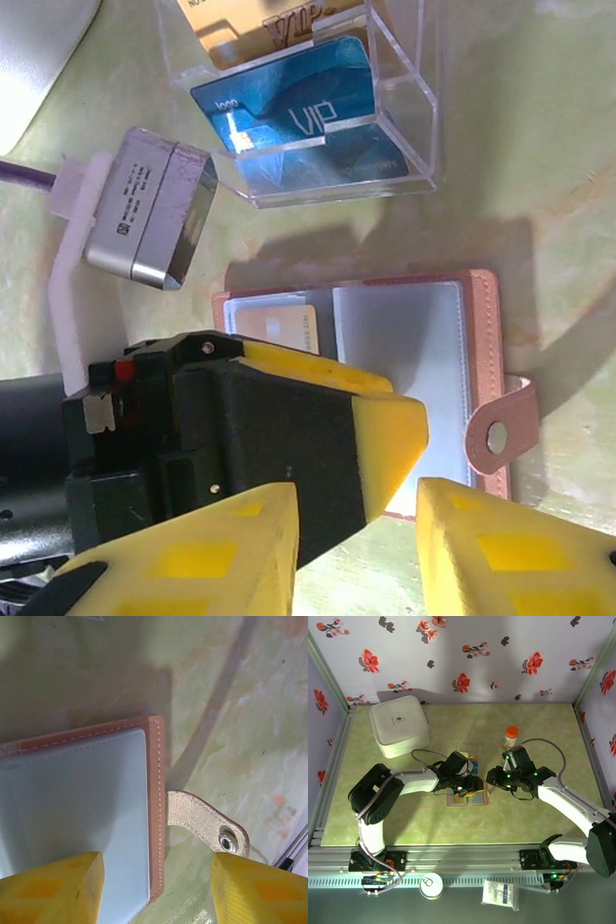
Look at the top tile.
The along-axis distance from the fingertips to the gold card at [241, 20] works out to 155 mm.
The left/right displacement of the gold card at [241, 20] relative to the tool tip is 43 mm left.
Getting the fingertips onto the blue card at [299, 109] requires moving 21 mm left, 61 mm up and 142 mm forward.
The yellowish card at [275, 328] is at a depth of 241 mm.
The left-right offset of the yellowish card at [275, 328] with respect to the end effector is 37 mm left.
